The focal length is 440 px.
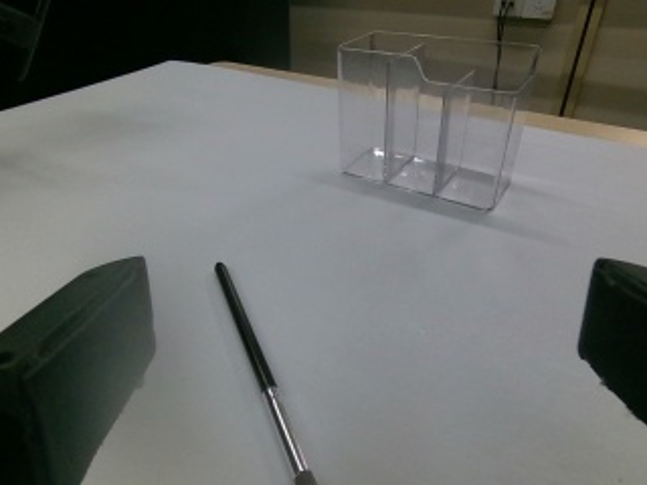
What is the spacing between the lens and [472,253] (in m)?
0.276

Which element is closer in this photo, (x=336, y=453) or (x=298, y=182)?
(x=336, y=453)

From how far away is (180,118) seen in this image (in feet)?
1.604

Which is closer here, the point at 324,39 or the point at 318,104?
the point at 318,104

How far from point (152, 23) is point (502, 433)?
1.249m

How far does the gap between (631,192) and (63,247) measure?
410mm

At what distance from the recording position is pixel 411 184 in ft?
1.102

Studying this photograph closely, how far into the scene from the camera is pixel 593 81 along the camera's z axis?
1.294m

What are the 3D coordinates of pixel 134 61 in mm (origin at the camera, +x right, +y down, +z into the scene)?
(-485, -464, 1119)

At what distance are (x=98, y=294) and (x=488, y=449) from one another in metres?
0.164

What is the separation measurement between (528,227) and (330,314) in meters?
0.154

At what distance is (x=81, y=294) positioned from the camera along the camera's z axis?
7.2 cm

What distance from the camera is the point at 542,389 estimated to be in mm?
196

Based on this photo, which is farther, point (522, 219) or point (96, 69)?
point (96, 69)

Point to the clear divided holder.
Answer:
(433, 116)

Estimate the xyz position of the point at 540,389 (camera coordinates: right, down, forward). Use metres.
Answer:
(0.098, 0.066, 0.196)

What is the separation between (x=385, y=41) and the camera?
33.7 centimetres

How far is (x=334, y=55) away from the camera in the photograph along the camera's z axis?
1.730m
